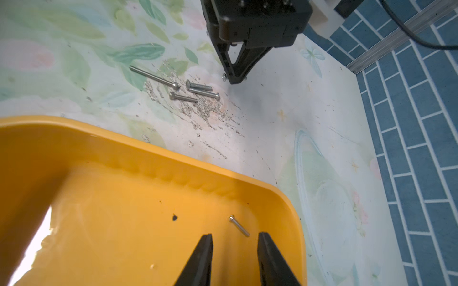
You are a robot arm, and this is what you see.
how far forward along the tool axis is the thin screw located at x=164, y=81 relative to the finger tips 6.3 in
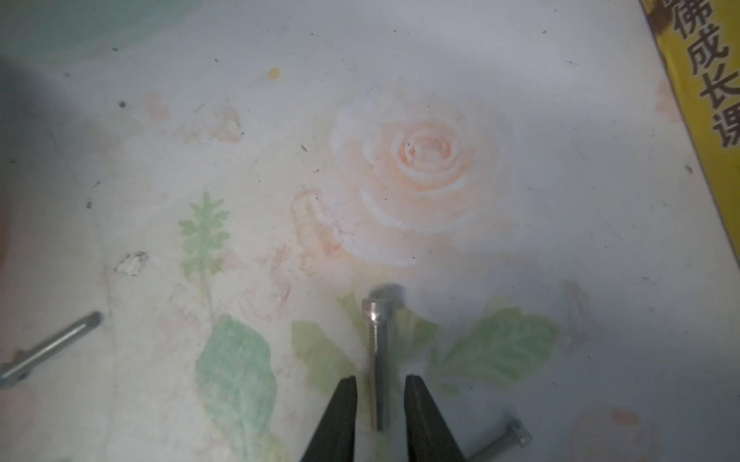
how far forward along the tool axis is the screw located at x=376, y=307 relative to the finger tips 1.0 in
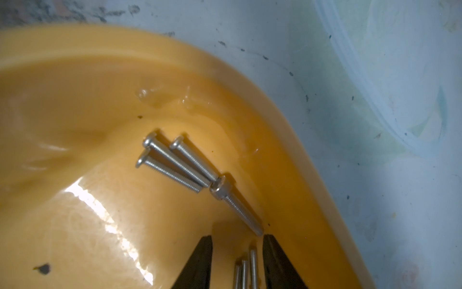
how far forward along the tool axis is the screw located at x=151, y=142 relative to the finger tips 0.7 in
